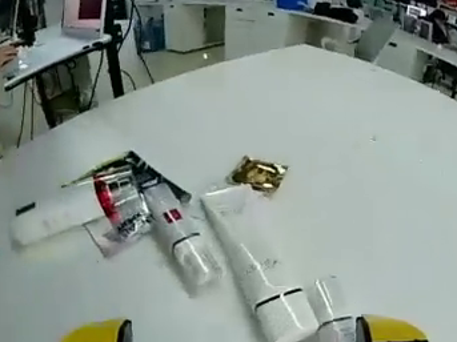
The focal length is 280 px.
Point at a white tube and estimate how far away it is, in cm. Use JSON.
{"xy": [276, 297], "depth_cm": 20.9}
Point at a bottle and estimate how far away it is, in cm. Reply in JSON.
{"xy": [337, 329], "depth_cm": 18.8}
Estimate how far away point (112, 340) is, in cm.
8.2
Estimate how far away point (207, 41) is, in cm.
347.2
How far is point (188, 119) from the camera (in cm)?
47.9
